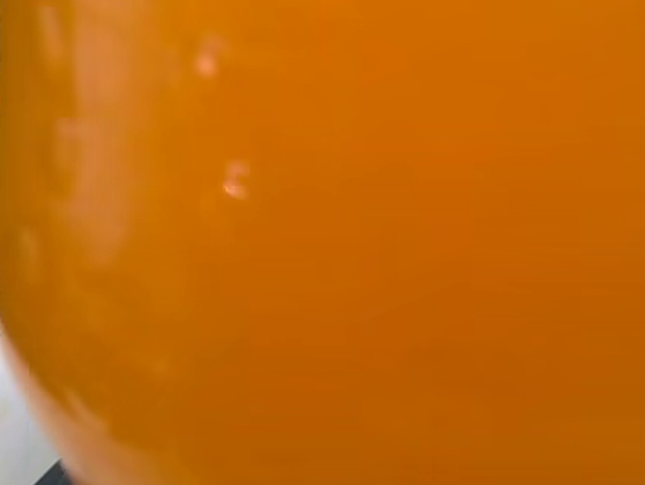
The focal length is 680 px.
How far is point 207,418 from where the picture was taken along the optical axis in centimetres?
6.6

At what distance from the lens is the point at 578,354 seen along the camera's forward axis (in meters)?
0.063

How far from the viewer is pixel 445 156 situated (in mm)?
74

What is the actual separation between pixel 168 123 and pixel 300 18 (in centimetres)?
2.4

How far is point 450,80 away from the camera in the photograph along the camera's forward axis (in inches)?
3.03

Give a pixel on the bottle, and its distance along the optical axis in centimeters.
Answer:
[447,278], 6.8 centimeters

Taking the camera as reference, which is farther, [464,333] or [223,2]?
[223,2]

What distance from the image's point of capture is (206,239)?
0.268 ft

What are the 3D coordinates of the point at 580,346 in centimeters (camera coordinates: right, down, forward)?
(2.5, 1.0, 6.4)

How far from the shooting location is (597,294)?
6.6cm

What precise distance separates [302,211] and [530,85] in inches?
1.11

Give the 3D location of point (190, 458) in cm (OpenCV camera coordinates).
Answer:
(-1.3, 2.1, 6.4)

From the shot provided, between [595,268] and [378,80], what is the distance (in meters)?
0.033

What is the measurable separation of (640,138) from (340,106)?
1.31 inches

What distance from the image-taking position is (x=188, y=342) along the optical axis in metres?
0.073

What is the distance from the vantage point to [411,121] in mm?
77

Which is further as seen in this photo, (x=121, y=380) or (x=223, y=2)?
(x=223, y=2)
